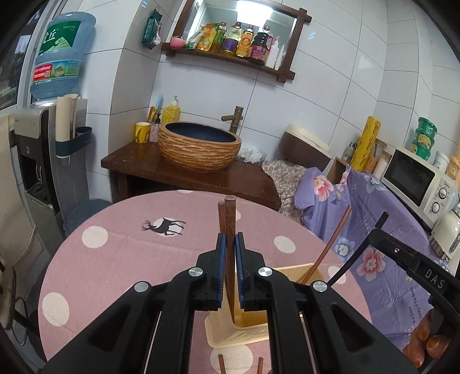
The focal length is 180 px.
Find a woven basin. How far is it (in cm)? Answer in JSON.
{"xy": [195, 147], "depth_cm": 61.5}
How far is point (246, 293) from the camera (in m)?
0.066
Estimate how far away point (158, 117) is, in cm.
83.4
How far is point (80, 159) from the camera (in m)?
0.605
